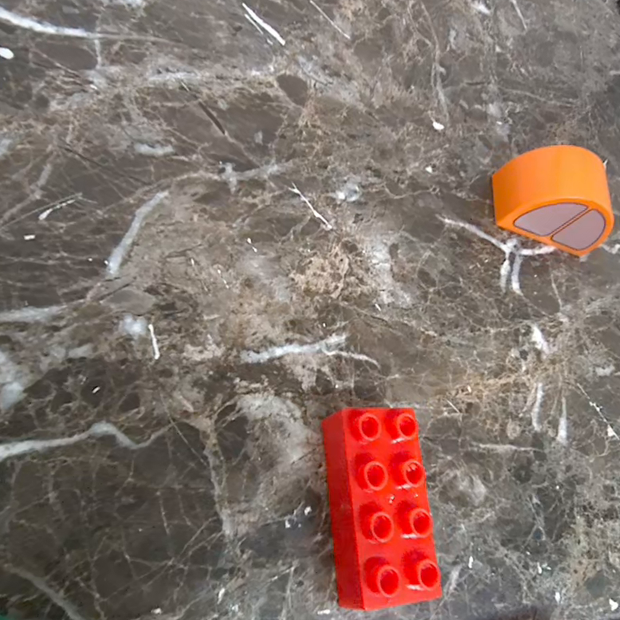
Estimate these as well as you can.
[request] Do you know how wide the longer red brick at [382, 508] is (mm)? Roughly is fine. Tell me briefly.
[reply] The width across the longer red brick at [382, 508] works out to 36 mm.
